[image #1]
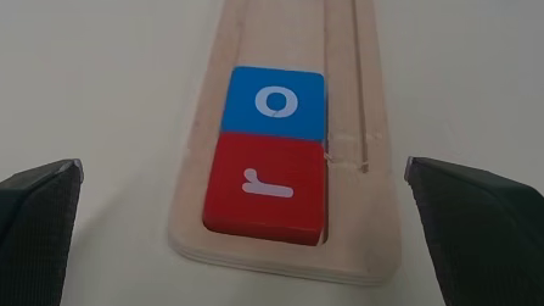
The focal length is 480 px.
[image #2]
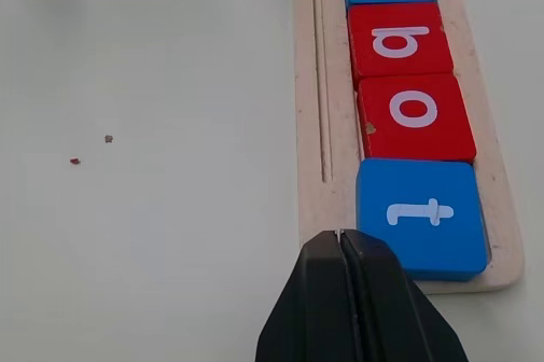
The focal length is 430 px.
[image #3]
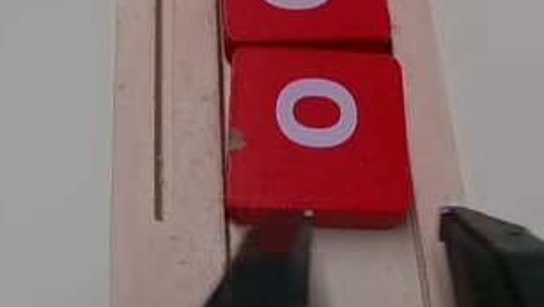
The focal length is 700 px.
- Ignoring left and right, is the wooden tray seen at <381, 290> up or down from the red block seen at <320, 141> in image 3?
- down
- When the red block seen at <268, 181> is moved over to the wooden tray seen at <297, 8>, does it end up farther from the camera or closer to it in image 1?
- farther
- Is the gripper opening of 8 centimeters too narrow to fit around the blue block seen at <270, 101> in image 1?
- no
